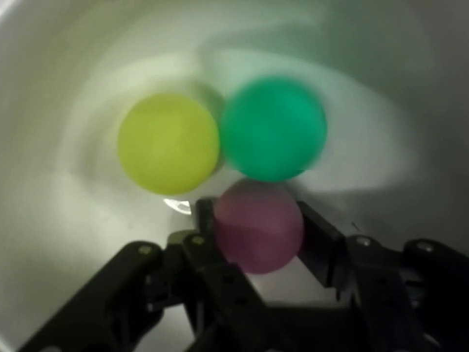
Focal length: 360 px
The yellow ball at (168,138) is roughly 4.0 centimeters across.
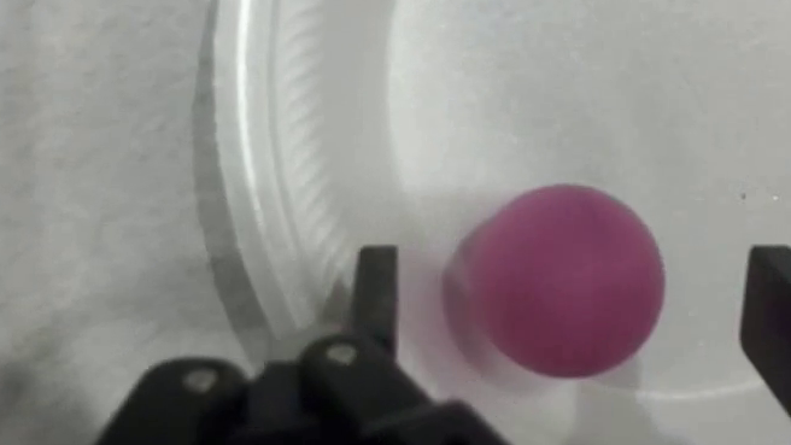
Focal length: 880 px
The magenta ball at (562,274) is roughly 3.8 centimeters across.
